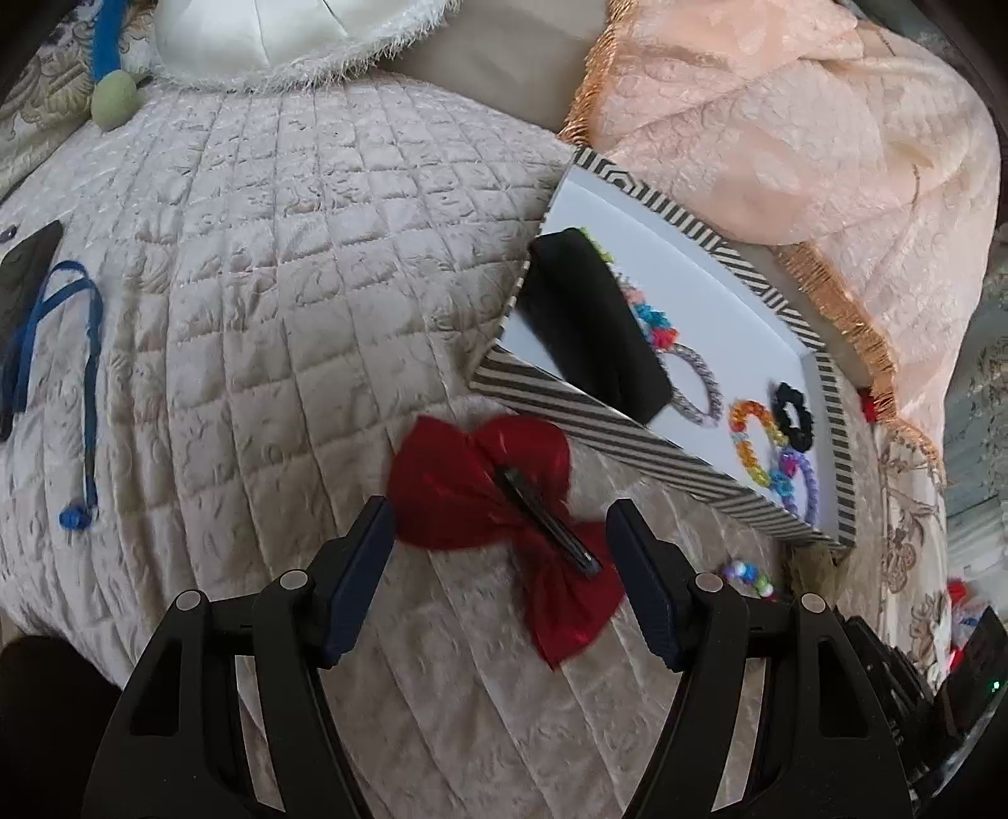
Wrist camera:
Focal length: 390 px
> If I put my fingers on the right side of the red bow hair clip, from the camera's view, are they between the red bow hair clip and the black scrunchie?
yes
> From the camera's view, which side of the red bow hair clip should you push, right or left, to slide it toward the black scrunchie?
left
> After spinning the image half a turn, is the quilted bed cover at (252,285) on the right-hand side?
yes
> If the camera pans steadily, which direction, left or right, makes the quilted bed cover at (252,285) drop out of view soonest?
right
